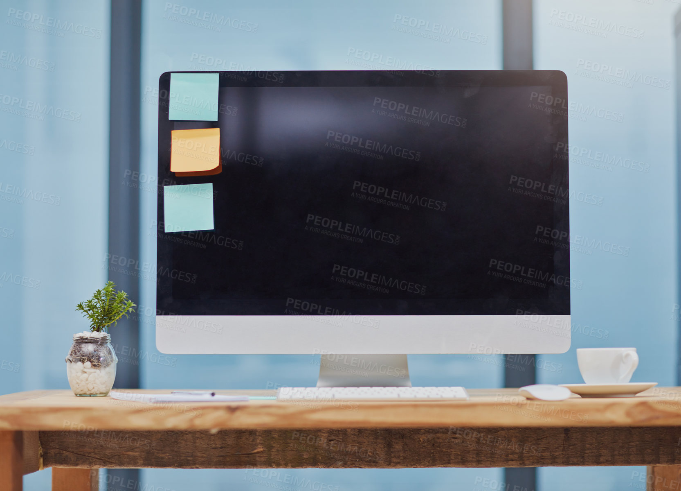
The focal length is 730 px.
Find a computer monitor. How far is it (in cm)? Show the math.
Location: (370, 217)
Endpoints: (159, 230), (568, 200)
Span in the image = √((568 − 159)² + (230 − 200)²) = 410 px
Real span ≈ 66.3 cm
Distance = focal length × real span / span in the image = 730 × 66.3 / 410 = 118.0 cm
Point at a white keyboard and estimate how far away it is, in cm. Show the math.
Location: (371, 393)
Endpoints: (276, 393), (467, 393)
Span in the image = 467 − 276 = 191 px
Real span ≈ 26.8 cm
Distance = focal length × real span / span in the image = 730 × 26.8 / 191 = 102.4 cm
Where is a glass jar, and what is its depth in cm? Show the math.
Location: (91, 364)
Endpoints: (90, 396), (93, 332)
Span in the image = √((93 − 90)² + (396 − 332)²) = 64 px
Real span ≈ 10.4 cm
Distance = focal length × real span / span in the image = 730 × 10.4 / 64 = 118.6 cm
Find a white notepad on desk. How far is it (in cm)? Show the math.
Location: (174, 397)
Endpoints: (109, 393), (248, 399)
Span in the image = √((248 − 109)² + (399 − 393)²) = 139 px
Real span ≈ 19.6 cm
Distance = focal length × real span / span in the image = 730 × 19.6 / 139 = 102.9 cm
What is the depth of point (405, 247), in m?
1.175
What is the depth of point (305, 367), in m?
1.501
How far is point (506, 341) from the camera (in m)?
1.139
